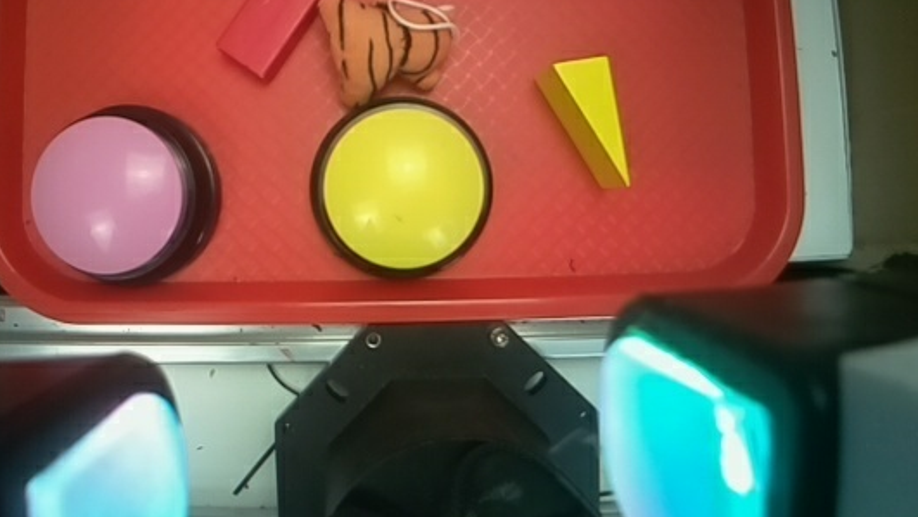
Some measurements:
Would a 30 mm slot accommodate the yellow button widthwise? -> No.
